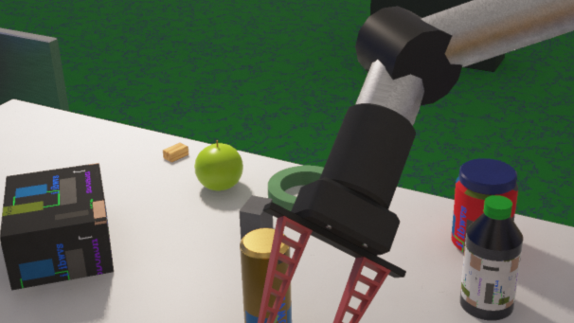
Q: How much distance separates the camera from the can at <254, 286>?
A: 0.802m
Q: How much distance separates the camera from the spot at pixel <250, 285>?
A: 0.805m
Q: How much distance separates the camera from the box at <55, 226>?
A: 0.935m
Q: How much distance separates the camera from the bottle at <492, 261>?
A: 0.846m
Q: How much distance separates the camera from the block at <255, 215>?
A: 1.013m
